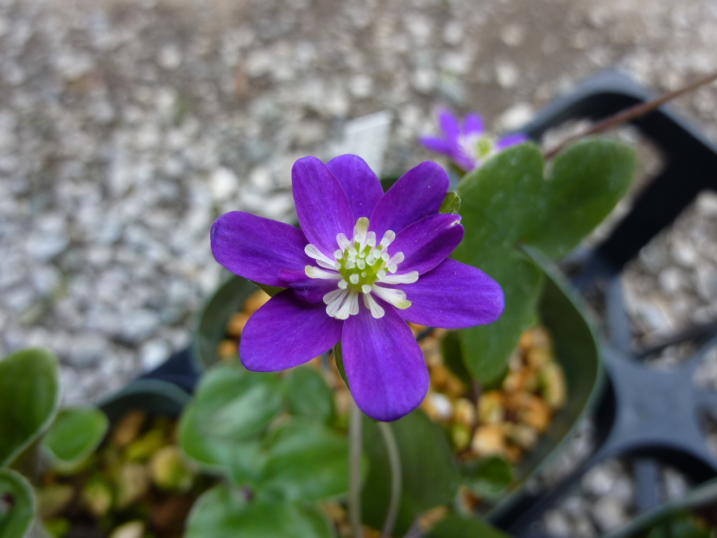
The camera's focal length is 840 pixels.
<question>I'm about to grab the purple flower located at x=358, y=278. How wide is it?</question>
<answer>3.1 cm.</answer>
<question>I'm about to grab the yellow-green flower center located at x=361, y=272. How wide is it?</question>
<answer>1.2 cm.</answer>
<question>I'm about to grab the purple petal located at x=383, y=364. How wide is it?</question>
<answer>0.8 cm.</answer>
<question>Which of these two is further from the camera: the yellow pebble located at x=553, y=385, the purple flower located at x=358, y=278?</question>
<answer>The yellow pebble.</answer>
